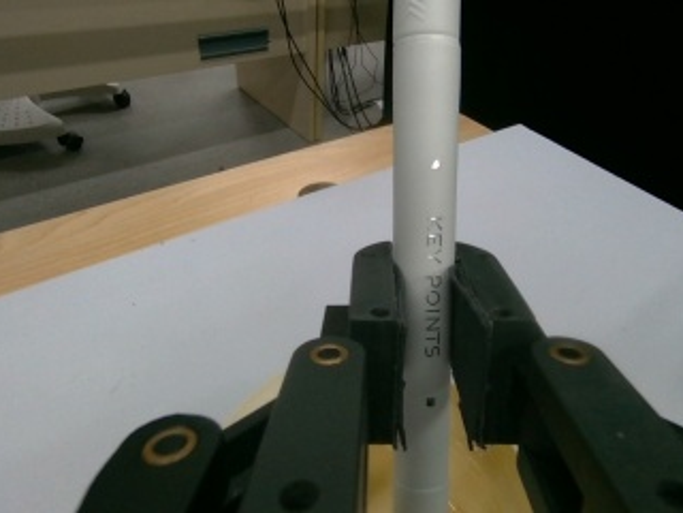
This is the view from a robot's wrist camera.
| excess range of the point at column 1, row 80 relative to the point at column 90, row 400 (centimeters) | 88 |
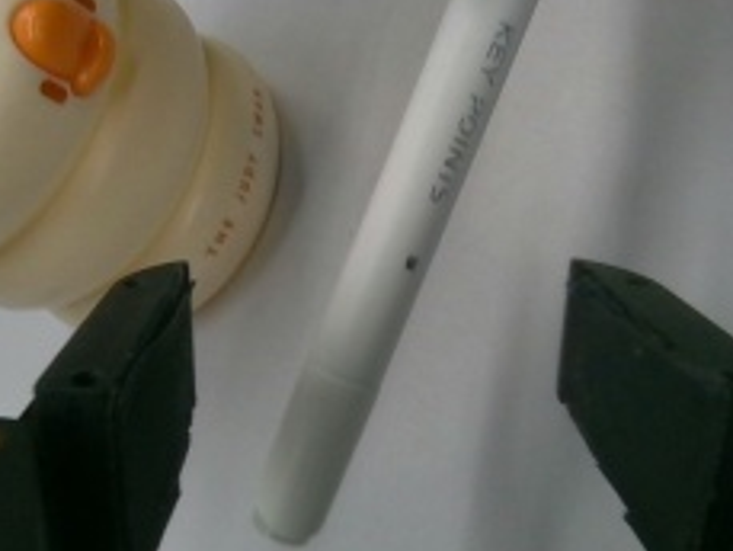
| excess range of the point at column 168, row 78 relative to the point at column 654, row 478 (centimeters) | 9 |
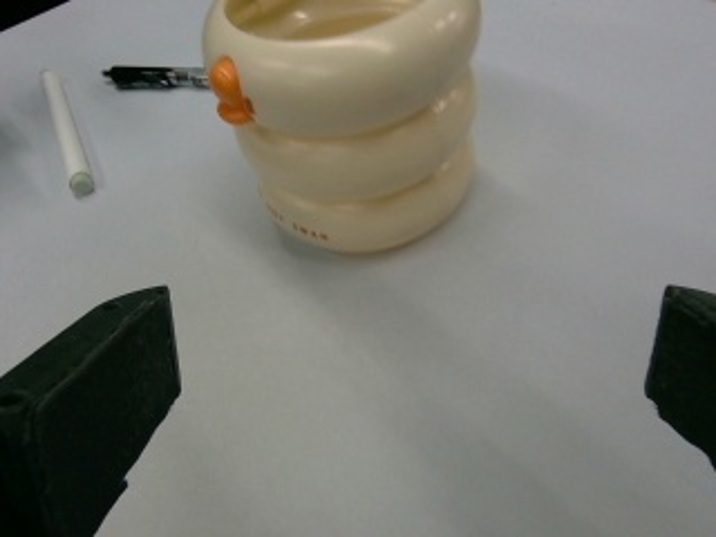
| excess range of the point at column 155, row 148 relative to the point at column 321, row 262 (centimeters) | 7 |
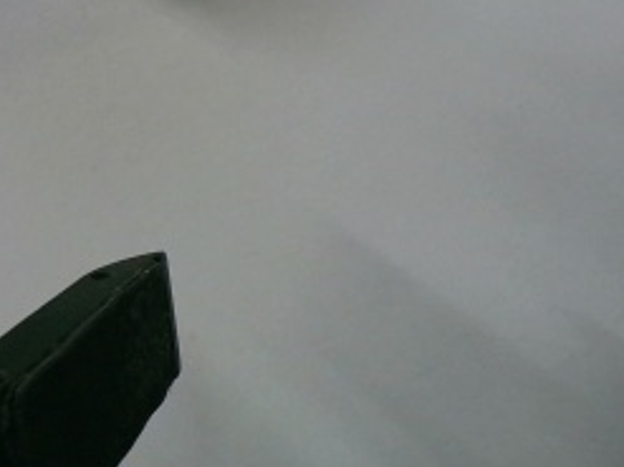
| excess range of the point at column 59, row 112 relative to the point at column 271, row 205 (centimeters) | 5 |
